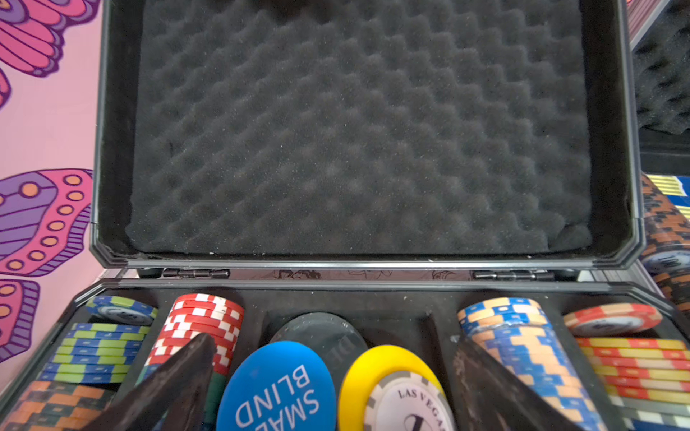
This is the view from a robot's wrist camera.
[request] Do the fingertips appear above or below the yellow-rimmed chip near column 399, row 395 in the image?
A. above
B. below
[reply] A
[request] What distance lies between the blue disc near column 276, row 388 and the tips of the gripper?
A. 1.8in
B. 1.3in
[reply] B
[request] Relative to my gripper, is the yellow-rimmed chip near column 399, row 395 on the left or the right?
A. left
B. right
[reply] B
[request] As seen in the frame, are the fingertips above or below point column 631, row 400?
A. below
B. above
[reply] B
